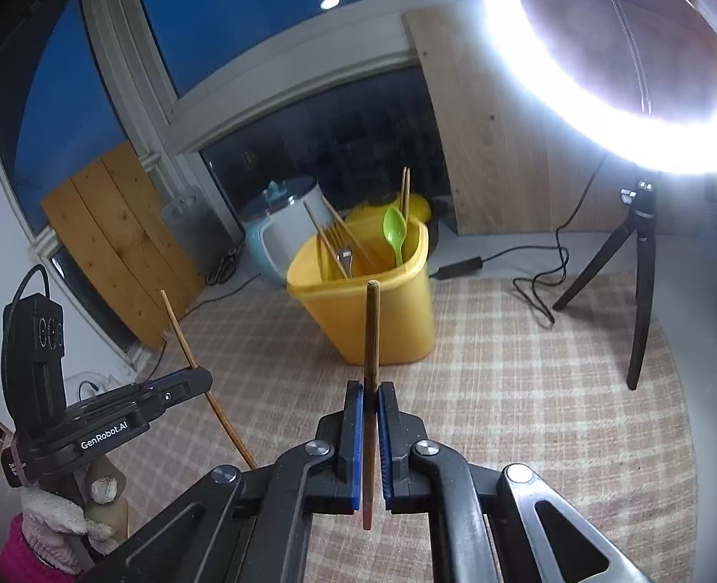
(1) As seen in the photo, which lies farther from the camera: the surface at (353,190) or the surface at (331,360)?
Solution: the surface at (353,190)
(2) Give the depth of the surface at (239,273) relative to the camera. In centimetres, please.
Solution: 69.6 cm
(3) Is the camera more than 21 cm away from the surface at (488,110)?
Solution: yep
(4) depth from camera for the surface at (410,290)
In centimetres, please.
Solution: 27.1 cm
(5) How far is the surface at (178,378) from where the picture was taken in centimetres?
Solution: 17.4 cm
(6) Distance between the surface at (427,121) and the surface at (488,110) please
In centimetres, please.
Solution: 16.1 cm
